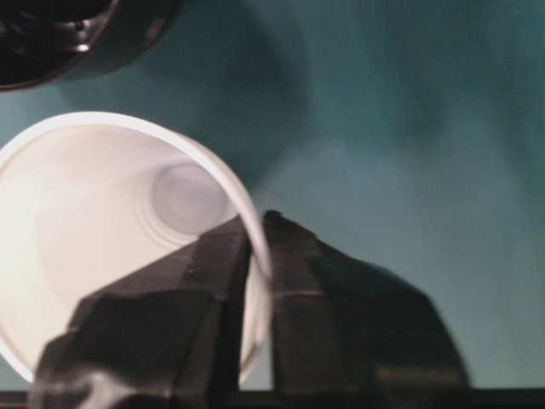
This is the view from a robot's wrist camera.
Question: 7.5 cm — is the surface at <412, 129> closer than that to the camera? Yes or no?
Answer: No

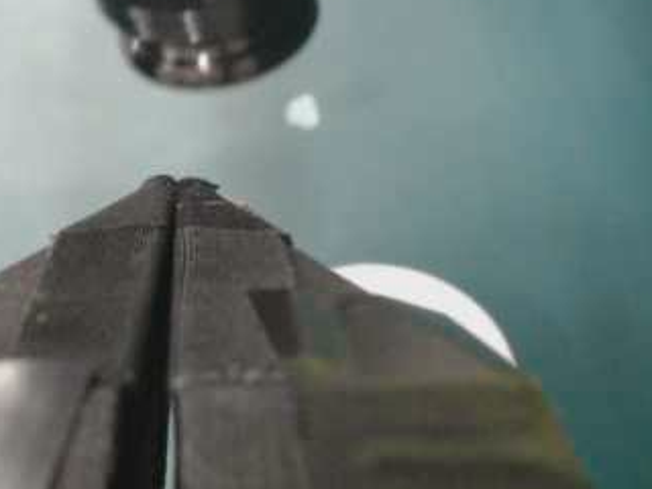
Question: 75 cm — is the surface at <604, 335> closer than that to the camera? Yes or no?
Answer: Yes

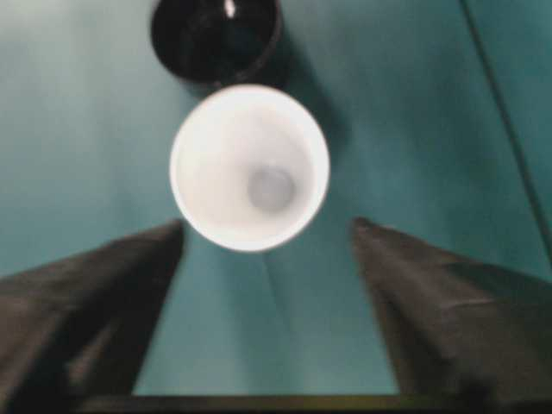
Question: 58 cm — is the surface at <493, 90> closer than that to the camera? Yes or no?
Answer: Yes

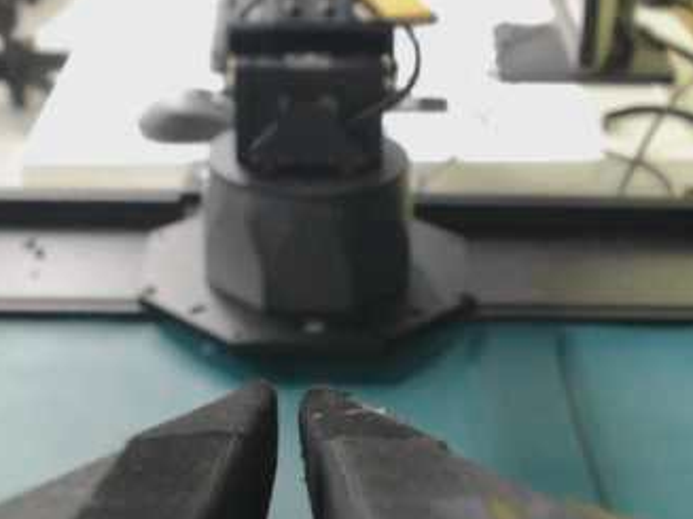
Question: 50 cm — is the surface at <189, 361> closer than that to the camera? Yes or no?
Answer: No

